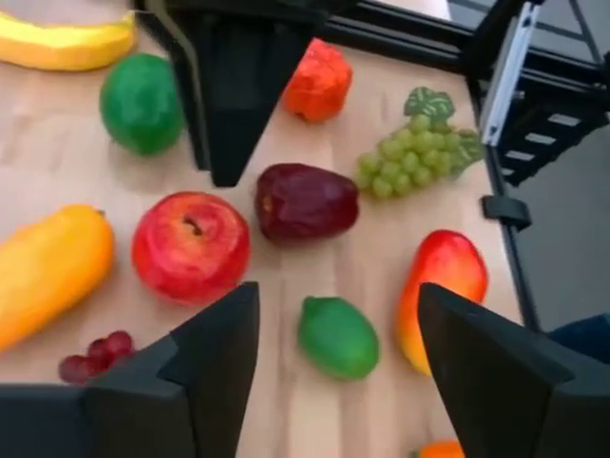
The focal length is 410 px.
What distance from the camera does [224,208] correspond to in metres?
0.276

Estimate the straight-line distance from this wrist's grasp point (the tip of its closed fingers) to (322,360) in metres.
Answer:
0.195

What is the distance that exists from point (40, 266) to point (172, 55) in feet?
0.499

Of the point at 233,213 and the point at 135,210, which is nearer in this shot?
the point at 233,213

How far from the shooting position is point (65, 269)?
0.830 ft

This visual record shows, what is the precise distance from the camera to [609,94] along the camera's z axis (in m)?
0.569

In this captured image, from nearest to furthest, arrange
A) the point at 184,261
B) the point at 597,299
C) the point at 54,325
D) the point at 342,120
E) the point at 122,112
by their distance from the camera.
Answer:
the point at 184,261 → the point at 54,325 → the point at 122,112 → the point at 342,120 → the point at 597,299

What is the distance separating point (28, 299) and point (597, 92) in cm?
69.4

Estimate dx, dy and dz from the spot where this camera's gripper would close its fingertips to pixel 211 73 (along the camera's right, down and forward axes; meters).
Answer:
(-0.044, -0.078, 0.043)

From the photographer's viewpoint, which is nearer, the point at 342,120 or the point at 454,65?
the point at 342,120

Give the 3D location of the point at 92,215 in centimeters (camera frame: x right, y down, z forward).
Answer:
(-14.4, -0.9, 27.6)

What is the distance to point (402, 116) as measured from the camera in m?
0.463

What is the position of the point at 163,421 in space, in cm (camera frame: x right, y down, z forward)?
(-1.8, 2.4, 5.1)

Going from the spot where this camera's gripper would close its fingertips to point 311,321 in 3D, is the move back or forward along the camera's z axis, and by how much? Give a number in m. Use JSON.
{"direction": "forward", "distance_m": 0.184}

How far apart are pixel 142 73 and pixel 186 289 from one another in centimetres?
17.5

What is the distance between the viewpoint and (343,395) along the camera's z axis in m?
0.309

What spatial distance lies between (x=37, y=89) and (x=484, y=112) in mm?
463

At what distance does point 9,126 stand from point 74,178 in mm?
72

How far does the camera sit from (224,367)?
7.4 centimetres

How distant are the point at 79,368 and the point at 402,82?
0.436 m

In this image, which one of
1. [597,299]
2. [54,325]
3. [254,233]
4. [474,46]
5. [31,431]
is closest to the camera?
[31,431]

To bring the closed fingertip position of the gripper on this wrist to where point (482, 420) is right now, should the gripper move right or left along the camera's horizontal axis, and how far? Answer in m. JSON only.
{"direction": "right", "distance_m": 0.024}

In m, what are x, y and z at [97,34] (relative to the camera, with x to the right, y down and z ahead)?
(-0.184, -0.172, 0.361)

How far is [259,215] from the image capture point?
12.96 inches

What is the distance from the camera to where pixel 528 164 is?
0.672 meters

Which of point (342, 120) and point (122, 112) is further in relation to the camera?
point (342, 120)

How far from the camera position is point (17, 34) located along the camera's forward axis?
339 millimetres
